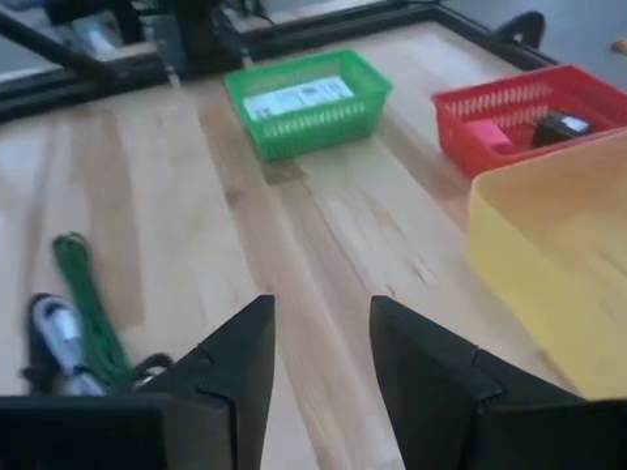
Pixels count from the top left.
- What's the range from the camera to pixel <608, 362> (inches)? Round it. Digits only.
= 9
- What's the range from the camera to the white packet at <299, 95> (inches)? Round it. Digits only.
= 18
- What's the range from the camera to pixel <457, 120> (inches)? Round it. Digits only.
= 15
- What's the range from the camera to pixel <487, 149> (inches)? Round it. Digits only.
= 14
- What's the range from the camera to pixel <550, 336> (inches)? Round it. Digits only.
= 11
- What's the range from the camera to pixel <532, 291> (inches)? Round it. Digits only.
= 11
